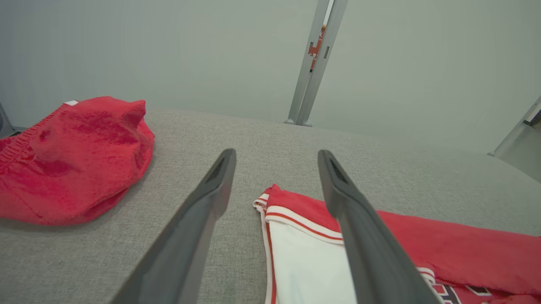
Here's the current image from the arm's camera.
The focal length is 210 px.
[INFO] deeper object, the spot at column 400, row 231 vs the spot at column 427, row 120: The spot at column 427, row 120.
[INFO] the spot at column 71, row 25 depth value: 52.3 centimeters.
[INFO] the spot at column 71, row 25–the spot at column 427, row 120 distance: 122.0 centimeters.
[INFO] closest between the spot at column 191, row 154 and the spot at column 400, row 142: The spot at column 191, row 154.
